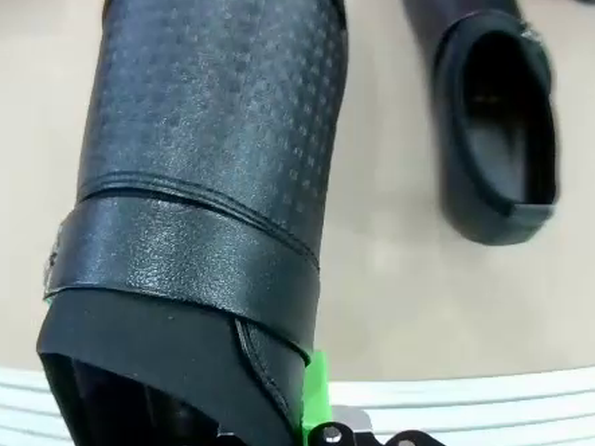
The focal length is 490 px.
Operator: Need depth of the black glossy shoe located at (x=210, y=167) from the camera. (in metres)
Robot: 0.099 m.
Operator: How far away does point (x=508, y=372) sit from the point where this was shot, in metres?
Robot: 0.333 m.
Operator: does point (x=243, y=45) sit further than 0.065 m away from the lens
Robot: Yes.
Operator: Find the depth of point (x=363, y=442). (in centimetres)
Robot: 10.5 cm.
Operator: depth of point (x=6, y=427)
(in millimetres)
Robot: 509 mm.
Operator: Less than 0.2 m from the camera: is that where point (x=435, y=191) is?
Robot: No.
